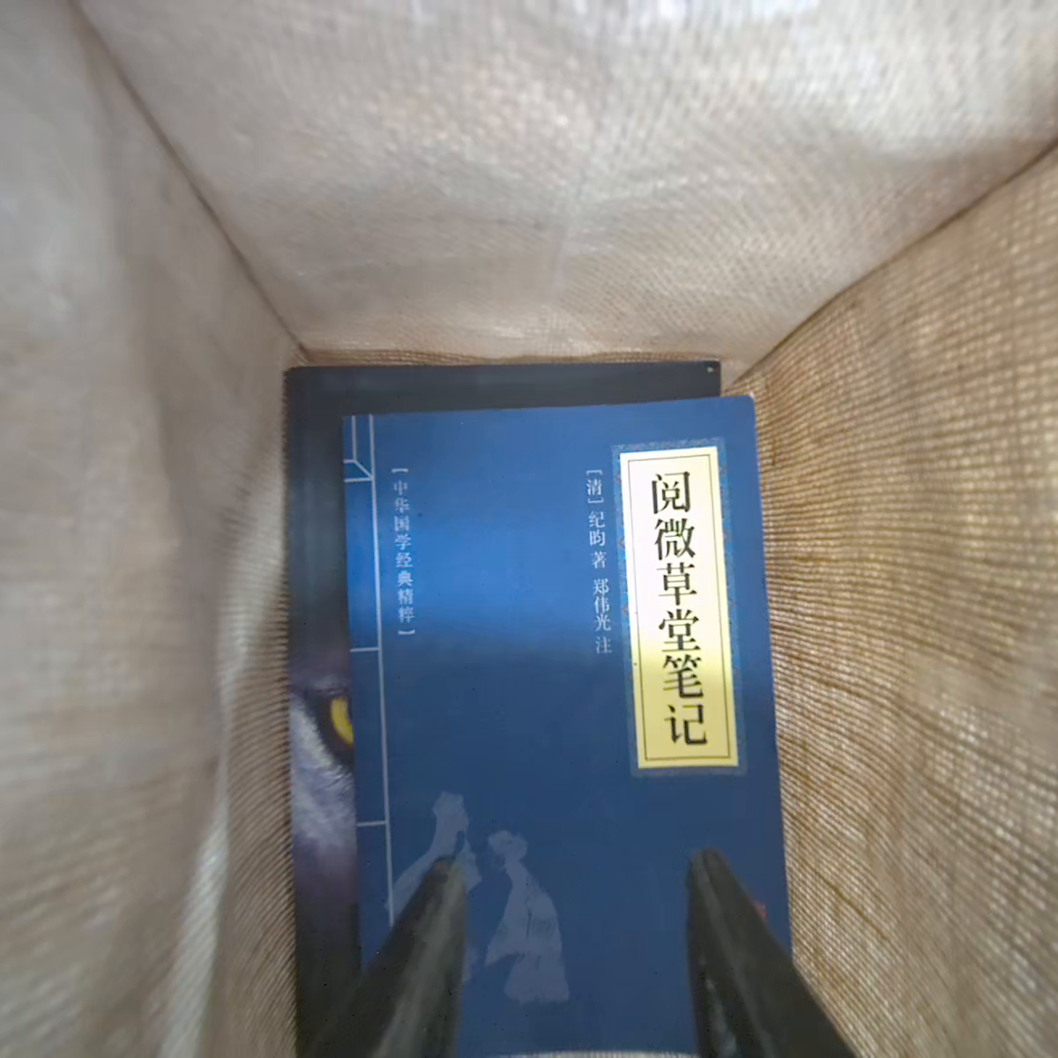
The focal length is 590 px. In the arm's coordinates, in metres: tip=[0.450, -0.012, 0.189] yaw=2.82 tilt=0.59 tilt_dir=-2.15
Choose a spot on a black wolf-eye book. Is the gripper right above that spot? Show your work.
Black wolf-eye book: at (323, 732)
Where the gripper would land: (530, 748)
Gap right in the picture: about -0.063 m
Gap up in the picture: about 0.004 m
Picture right, in the arm's axes = (cos(yaw), sin(yaw)) = (cos(2.82), sin(2.82)) = (-0.949, 0.316)
Picture up, in the arm's axes = (-sin(yaw), cos(yaw)) = (-0.316, -0.949)
Move = gap right * picture right + gap up * picture up = -0.063 * (-0.949, 0.316) + 0.004 * (-0.316, -0.949) = (0.059, -0.024) m
New position = tip + move = (0.450, -0.012) + (0.059, -0.024) = (0.509, -0.036) m
Length of the move = sqrt(0.059^2 + (-0.024)^2) = 0.064 m
Lined up (within 0.02 m)? 0.064 >= 0.02, so no
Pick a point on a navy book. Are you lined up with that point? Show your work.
Navy book: at (532, 689)
Where the gripper would land: (530, 748)
Gap right in the picture: about 0.001 m
Gap up in the picture: about 0.017 m
Picture right, in the arm's axes = (cos(yaw), sin(yaw)) = (cos(2.82), sin(2.82)) = (-0.949, 0.316)
Picture up, in the arm's axes = (-sin(yaw), cos(yaw)) = (-0.316, -0.949)
Move = gap right * picture right + gap up * picture up = 0.001 * (-0.949, 0.316) + 0.017 * (-0.316, -0.949) = (-0.006, -0.016) m
New position = tip + move = (0.450, -0.012) + (-0.006, -0.016) = (0.444, -0.028) m
Length of the move = sqrt((-0.006)^2 + (-0.016)^2) = 0.017 m
Lined up (within 0.02 m)? 0.017 < 0.02, so yes
